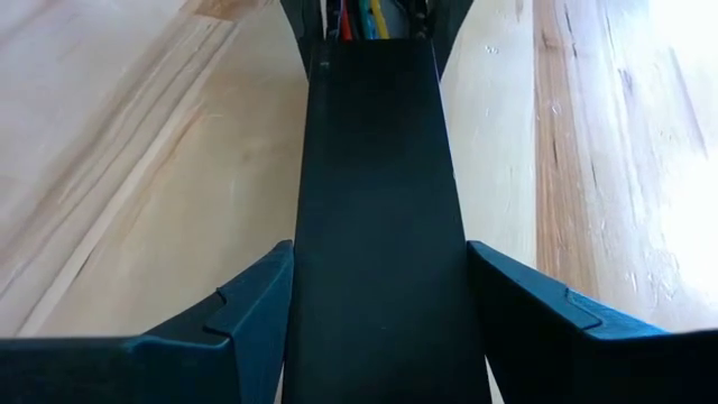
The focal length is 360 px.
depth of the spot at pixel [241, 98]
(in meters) Around 0.196 meters.
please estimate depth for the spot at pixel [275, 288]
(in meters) About 0.078 meters from the camera.
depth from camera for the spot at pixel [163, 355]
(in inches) It's 1.6 inches away.
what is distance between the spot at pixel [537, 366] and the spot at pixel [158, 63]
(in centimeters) ~23.1 centimeters
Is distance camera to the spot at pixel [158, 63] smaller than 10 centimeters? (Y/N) N
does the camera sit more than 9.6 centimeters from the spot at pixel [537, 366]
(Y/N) N
